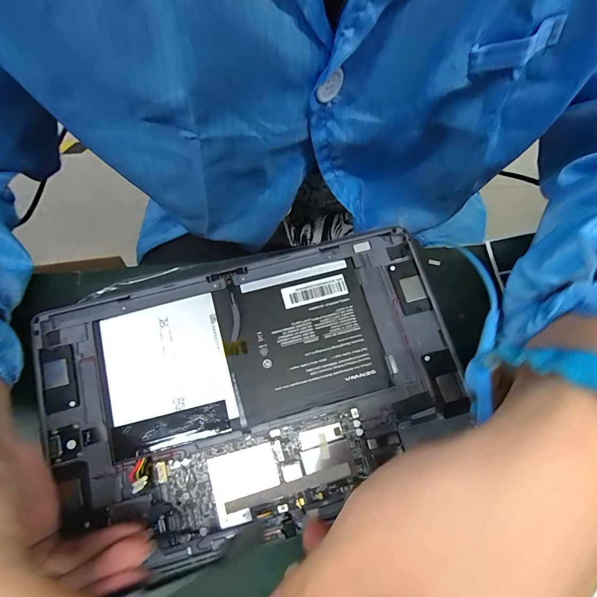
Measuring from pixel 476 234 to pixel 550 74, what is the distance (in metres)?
0.25

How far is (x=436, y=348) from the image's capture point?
8.61 inches

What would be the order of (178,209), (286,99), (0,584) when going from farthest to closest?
(178,209)
(286,99)
(0,584)

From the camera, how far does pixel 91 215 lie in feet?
3.24

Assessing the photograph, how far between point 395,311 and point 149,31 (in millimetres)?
205

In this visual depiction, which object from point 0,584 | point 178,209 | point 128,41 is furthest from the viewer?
point 178,209

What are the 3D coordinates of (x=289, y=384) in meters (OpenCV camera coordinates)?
(-0.006, 0.055, 0.206)

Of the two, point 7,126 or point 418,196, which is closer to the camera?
point 7,126

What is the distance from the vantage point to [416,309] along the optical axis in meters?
0.23

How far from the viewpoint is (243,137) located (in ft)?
0.77

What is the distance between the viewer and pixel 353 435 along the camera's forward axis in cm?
19.8

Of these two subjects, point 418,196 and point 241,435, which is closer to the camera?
point 241,435

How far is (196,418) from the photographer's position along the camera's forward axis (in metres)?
0.20

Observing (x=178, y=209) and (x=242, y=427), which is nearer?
(x=242, y=427)

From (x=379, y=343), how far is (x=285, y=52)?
17.5 cm

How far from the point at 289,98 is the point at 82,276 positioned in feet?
0.63

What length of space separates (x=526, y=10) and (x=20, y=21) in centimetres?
24.8

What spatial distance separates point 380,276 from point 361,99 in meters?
0.11

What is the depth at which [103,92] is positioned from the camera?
8.08 inches

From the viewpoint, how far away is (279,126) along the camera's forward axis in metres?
0.24

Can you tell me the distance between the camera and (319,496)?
0.19 metres

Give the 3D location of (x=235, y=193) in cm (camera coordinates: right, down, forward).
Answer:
(-5.3, -8.6, 28.8)

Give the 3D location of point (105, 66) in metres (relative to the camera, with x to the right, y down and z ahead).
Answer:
(-0.104, -0.123, 0.189)
